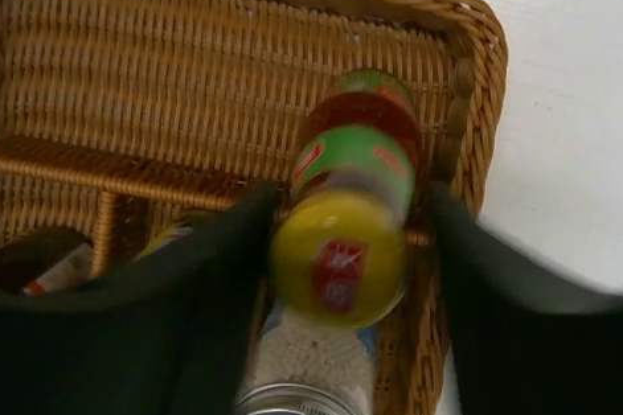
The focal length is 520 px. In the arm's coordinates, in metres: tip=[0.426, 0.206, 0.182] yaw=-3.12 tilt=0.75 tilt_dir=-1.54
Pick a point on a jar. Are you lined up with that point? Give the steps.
Jar: pixel (339, 243)
Spot straight below the gripper: (351, 193)
Gap right in the picture: about -0.002 m
Gap up in the picture: about -0.007 m
Picture right, in the arm's axes = (cos(yaw), sin(yaw)) = (cos(-3.12), sin(-3.12)) = (-1.000, -0.022)
Picture up, in the arm's axes = (-sin(yaw), cos(yaw)) = (0.022, -1.000)
Move = gap right * picture right + gap up * picture up = -0.002 * (-1.000, -0.022) + (-0.007) * (0.022, -1.000) = (0.002, 0.007) m
Target = tip + move = (0.426, 0.206) + (0.002, 0.007) = (0.428, 0.213) m
Distance to move = sqrt(0.002^2 + 0.007^2) = 0.007 m
Lined up (within 0.02 m)? 0.007 < 0.02, so yes
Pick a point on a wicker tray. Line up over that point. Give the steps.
Wicker tray: pixel (142, 62)
Spot straight below the gripper: (351, 193)
Gap right in the picture: about -0.131 m
Gap up in the picture: about 0.037 m
Picture right, in the arm's axes = (cos(yaw), sin(yaw)) = (cos(-3.12), sin(-3.12)) = (-1.000, -0.022)
Picture up, in the arm's axes = (-sin(yaw), cos(yaw)) = (0.022, -1.000)
Move = gap right * picture right + gap up * picture up = -0.131 * (-1.000, -0.022) + 0.037 * (0.022, -1.000) = (0.132, -0.034) m
Target = tip + move = (0.426, 0.206) + (0.132, -0.034) = (0.558, 0.172) m
Distance to move = sqrt(0.132^2 + (-0.034)^2) = 0.136 m
Lined up before the move (within 0.02 m)? 0.136 >= 0.02, so no
